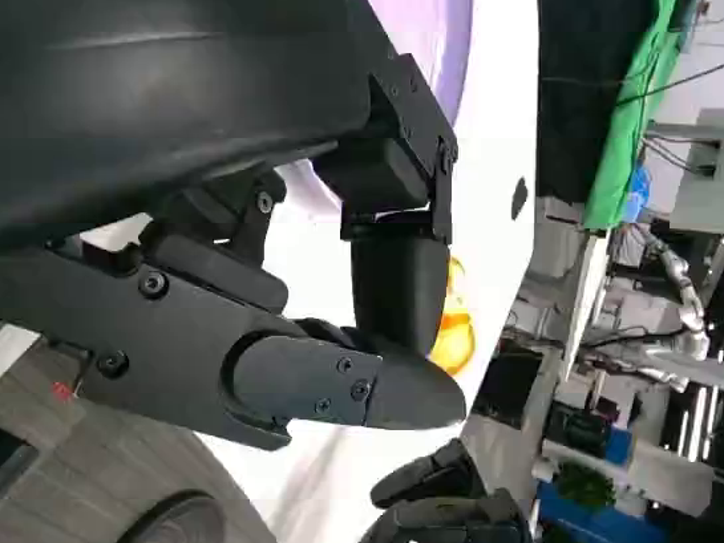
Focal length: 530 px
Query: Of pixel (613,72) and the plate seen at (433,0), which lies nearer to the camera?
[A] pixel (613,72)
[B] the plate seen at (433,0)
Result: [B]
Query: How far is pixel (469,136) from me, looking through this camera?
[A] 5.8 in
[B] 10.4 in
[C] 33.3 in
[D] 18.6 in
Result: [D]
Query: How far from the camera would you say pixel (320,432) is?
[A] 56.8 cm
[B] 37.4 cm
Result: [B]
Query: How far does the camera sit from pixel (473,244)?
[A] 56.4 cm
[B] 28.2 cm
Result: [A]
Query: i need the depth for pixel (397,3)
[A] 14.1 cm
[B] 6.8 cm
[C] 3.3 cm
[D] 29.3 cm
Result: [D]
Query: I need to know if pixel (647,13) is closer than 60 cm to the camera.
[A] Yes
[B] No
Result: [B]
